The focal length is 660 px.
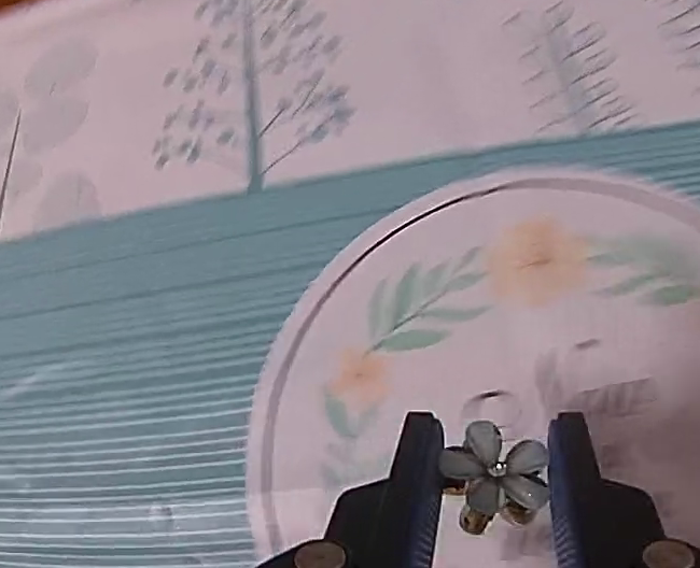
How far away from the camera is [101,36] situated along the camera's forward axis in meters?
0.306

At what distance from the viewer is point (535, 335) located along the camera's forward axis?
210 millimetres

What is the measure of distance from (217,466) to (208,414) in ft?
0.059

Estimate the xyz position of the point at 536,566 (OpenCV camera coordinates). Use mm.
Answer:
(53, 87, 183)

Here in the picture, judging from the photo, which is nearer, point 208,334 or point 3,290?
point 208,334

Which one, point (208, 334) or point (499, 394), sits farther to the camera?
point (208, 334)

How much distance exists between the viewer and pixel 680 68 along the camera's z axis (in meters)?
0.240

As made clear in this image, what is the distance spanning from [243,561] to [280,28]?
0.721 feet

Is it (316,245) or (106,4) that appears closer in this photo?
(316,245)

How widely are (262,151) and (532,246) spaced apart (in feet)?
0.368

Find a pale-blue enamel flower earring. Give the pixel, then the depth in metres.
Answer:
(494, 477), 0.125 metres

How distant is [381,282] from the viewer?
22.8 cm

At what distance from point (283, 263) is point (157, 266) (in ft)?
0.168

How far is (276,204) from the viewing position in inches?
9.74

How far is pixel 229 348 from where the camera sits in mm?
229

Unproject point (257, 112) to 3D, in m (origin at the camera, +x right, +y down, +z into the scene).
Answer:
(-0.040, -0.070, 0.266)

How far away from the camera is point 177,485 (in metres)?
0.214

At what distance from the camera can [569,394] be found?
20.1cm
